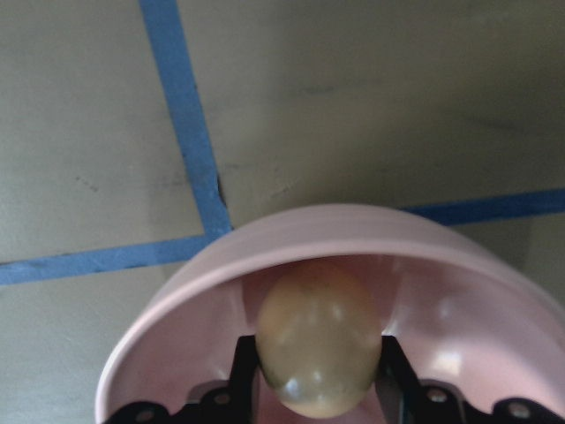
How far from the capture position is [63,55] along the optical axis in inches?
4.58

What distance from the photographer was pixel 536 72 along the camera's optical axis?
12.1cm

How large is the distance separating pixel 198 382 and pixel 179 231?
5.5cm

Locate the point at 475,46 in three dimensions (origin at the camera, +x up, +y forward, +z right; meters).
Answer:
(0.047, 0.117, 0.054)

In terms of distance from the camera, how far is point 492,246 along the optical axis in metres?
0.15

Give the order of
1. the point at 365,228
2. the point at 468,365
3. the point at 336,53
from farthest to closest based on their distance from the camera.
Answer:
1. the point at 468,365
2. the point at 336,53
3. the point at 365,228

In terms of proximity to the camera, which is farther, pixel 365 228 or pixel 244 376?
pixel 244 376

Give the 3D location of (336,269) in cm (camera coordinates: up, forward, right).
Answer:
(-2.0, 14.0, 1.7)

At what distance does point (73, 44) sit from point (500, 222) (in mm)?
149

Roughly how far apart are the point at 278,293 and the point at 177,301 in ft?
0.17

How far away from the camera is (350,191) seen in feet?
0.45

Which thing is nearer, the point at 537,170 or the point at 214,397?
the point at 214,397

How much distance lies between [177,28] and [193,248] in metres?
0.07

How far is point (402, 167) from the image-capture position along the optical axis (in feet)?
0.44

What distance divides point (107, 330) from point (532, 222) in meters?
0.17

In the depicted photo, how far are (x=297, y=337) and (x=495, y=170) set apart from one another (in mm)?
85

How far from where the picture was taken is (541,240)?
0.15 metres

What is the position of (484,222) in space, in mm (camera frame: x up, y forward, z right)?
(-4, 146, 71)

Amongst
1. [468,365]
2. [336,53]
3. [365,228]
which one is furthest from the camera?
[468,365]

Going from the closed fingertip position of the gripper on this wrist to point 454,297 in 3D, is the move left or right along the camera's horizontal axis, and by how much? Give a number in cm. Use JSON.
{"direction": "right", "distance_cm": 4.4}

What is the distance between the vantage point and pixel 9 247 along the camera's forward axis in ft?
0.48

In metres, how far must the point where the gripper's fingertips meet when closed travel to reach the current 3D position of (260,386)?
0.03

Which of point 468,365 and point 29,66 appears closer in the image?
point 29,66

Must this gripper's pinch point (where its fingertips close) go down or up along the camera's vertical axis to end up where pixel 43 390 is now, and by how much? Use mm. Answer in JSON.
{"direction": "down", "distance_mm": 24}

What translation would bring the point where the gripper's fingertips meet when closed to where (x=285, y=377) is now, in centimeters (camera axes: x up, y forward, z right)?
(0.6, -3.2, -1.2)

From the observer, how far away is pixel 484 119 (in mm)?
128

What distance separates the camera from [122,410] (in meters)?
0.10
